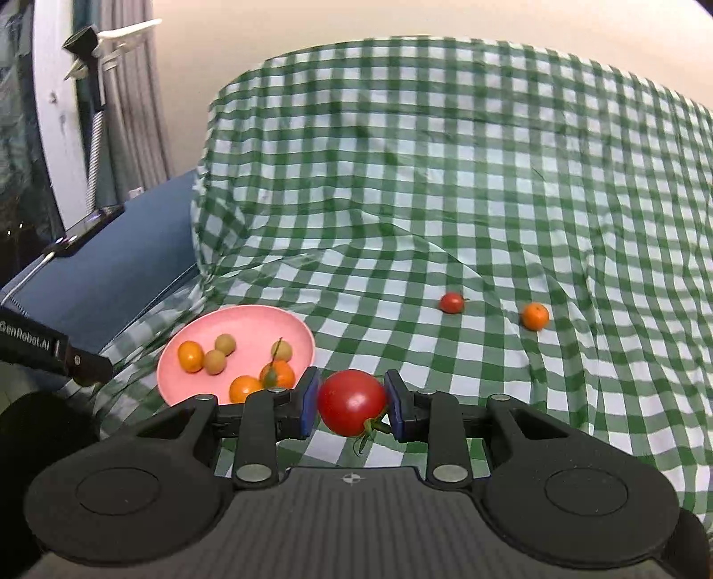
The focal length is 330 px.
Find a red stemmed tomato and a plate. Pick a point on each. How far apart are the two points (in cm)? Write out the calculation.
Red stemmed tomato: pixel (350, 397), depth ≈ 11.8 cm
Plate: pixel (256, 328), depth ≈ 43.1 cm
Gap in the image plane ≈ 12.8 cm
Depth gap = 43.1 − 11.8 = 31.3 cm
Straight-line distance = √(gap in the image plane² + depth gap²) = √(12.8² + 31.3²) = 33.8 cm
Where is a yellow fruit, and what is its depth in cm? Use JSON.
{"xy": [214, 362], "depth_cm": 35.9}
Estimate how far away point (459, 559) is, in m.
0.035
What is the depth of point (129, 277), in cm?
40.0
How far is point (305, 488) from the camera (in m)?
0.053
